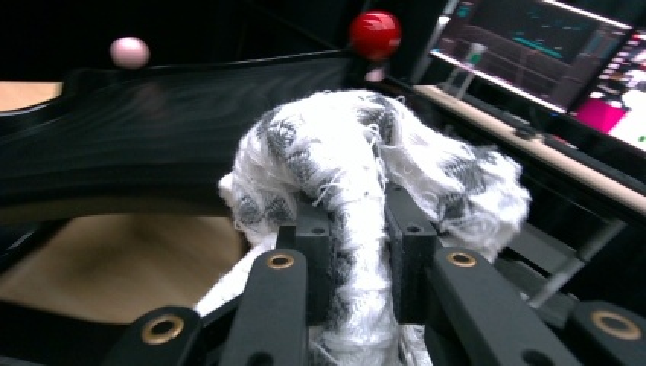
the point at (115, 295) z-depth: 0.266 meters
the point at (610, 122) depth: 1.250 meters
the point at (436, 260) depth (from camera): 0.069 meters
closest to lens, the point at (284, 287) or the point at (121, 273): the point at (284, 287)
